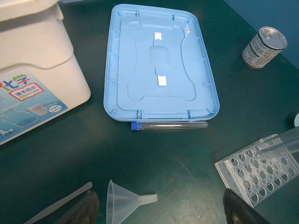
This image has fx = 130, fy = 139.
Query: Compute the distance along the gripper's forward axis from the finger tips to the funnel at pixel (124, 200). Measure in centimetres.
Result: 7.2
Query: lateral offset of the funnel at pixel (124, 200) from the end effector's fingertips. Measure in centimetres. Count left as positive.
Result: 5.5
